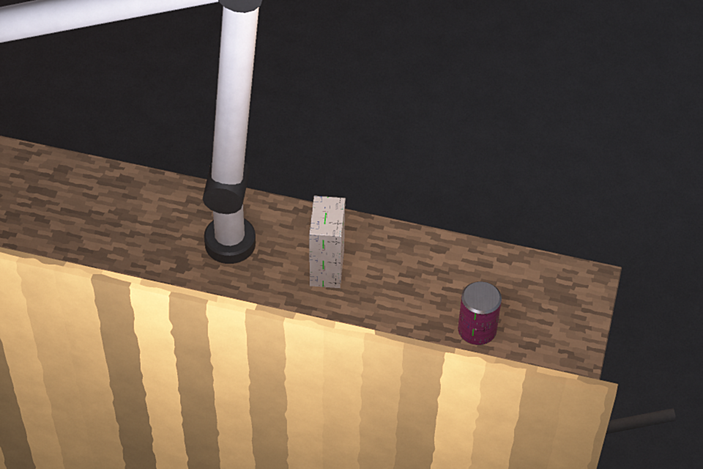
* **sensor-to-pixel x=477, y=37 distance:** 4.49 m.
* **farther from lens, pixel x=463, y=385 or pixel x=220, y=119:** Pixel x=220, y=119.
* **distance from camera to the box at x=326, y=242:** 3.10 m.
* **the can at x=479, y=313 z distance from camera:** 3.05 m.
